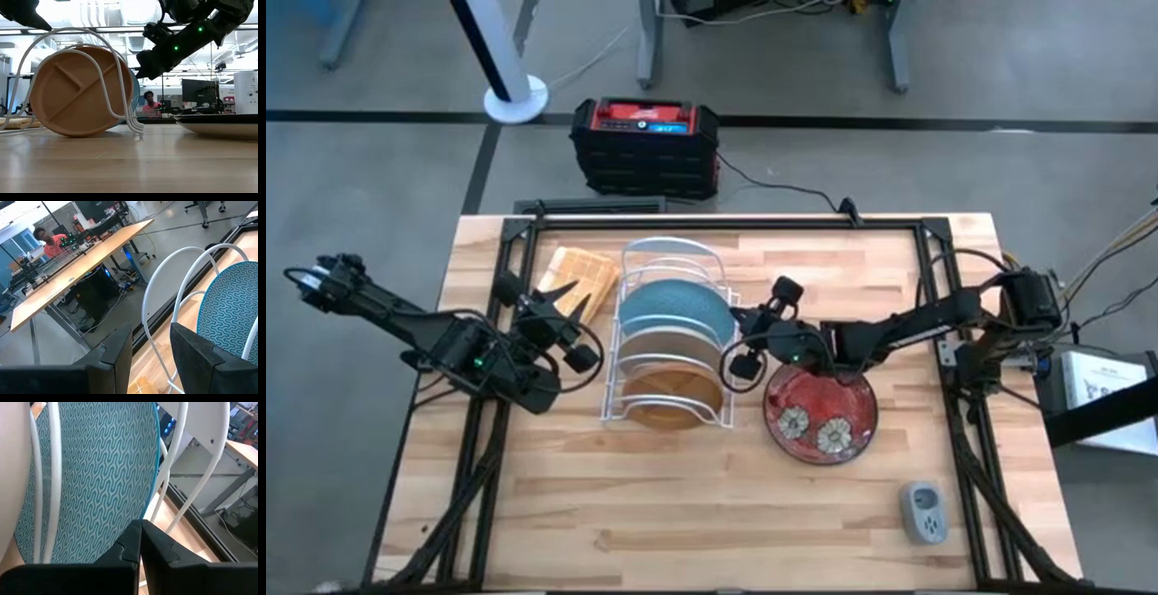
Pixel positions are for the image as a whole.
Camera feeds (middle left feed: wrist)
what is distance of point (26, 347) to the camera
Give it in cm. Estimated at 306.0cm.
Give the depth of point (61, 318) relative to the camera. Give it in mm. It's about 1982mm away.
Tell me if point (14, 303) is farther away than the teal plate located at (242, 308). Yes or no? yes
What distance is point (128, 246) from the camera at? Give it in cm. Roughly 223.2cm.
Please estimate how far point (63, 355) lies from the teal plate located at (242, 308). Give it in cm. My estimate is 240.5cm.
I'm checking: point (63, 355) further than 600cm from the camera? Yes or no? no
